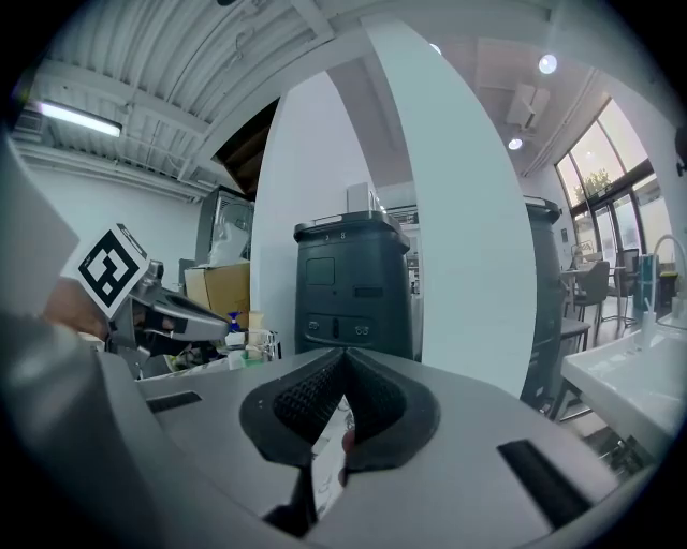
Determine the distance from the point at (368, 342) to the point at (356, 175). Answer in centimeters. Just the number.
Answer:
253.1
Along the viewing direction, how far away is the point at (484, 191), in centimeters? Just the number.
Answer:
22.2
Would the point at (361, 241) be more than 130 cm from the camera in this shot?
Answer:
No
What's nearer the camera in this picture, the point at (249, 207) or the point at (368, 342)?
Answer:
point at (368, 342)
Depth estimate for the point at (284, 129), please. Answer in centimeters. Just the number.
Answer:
94.4
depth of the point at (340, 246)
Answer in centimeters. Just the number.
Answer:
70.7
